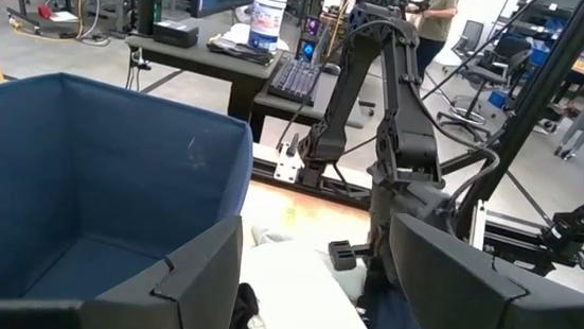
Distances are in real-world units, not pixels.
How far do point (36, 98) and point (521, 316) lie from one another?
0.497 metres

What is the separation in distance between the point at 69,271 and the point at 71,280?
0.017 m

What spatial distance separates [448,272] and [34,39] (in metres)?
4.537

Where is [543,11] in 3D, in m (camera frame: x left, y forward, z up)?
(-3.307, 4.578, 2.017)

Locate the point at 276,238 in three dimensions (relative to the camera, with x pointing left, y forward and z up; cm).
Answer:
(3.0, 64.3, -13.8)

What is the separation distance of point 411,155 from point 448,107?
475.5 cm

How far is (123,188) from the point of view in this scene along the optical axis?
481mm

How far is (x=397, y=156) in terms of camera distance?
452 mm

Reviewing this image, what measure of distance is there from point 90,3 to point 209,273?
16.451ft

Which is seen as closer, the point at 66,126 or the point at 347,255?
the point at 66,126

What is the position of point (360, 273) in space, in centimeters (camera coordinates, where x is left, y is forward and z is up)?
(-11.8, 59.1, -18.7)

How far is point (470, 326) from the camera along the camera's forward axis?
0.069m

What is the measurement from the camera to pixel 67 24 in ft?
12.428

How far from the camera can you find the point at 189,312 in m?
0.062

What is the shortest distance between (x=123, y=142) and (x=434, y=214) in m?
0.403

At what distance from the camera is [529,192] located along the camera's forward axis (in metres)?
3.231

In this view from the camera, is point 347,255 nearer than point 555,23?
Yes

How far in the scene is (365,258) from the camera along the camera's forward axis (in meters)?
0.550

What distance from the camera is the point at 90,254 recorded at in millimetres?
504

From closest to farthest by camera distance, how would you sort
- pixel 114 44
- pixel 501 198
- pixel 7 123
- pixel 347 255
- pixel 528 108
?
pixel 7 123 < pixel 347 255 < pixel 528 108 < pixel 501 198 < pixel 114 44

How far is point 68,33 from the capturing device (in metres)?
3.768

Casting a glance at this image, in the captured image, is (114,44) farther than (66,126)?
Yes

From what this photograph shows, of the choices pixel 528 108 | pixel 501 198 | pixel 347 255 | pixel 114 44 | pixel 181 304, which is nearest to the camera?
pixel 181 304
